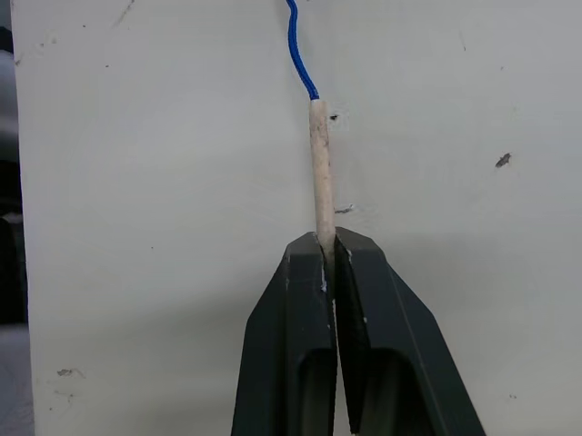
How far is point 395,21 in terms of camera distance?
0.135 m

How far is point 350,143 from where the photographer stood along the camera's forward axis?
0.395ft

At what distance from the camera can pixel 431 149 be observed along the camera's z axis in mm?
122

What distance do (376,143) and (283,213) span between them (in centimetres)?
4.1

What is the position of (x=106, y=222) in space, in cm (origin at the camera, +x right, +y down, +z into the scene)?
(-6.0, 0.3, 11.5)

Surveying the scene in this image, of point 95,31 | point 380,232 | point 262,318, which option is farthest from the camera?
point 95,31

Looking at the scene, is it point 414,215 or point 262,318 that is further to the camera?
point 414,215

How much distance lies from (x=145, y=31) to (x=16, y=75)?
0.162 feet

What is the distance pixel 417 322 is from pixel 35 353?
4.43 inches

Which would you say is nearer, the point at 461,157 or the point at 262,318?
the point at 262,318

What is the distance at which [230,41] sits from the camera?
131 millimetres

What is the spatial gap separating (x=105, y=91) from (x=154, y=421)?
0.362 feet

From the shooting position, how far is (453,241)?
11.4 cm

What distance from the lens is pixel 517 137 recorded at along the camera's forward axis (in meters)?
0.125

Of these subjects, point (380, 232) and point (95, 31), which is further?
point (95, 31)

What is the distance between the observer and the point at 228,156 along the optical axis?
12.0cm

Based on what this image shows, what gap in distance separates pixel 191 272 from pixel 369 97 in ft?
0.279

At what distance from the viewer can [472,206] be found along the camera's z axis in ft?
0.385

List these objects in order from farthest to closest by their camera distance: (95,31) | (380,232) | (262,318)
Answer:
(95,31)
(380,232)
(262,318)

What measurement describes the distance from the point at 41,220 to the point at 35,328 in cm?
3.4

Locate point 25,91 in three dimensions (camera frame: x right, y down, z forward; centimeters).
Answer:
(-9.6, -4.5, 12.7)

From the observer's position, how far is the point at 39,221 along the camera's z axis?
0.115 m

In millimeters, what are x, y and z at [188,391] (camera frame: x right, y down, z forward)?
(-29, 50, 100)
